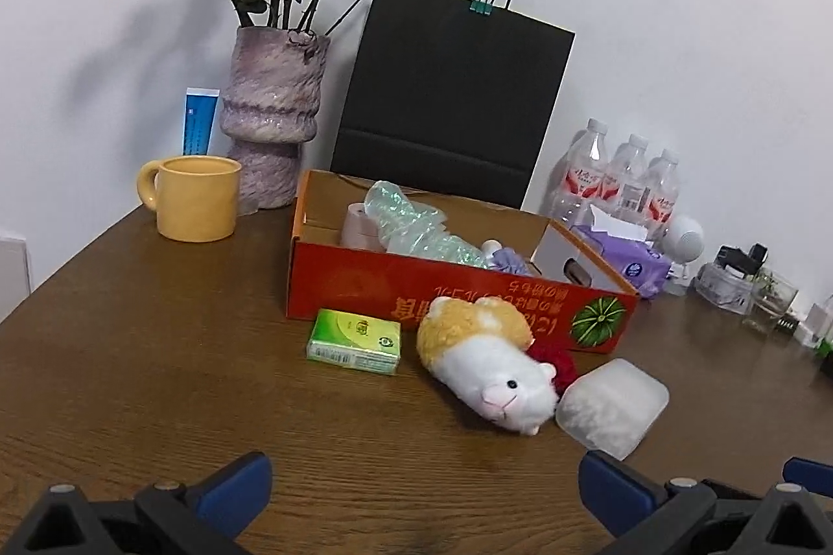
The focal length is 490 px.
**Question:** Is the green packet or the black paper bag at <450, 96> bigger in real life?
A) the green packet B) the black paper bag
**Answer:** B

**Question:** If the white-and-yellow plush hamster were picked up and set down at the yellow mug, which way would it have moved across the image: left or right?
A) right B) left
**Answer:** B

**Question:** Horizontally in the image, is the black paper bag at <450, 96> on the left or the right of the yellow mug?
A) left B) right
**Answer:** B

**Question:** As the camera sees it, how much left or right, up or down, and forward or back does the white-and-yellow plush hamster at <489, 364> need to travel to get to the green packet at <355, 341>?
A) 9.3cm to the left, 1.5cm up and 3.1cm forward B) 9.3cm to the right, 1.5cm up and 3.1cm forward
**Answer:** A

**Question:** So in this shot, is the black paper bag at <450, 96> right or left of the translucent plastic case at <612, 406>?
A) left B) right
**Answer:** A

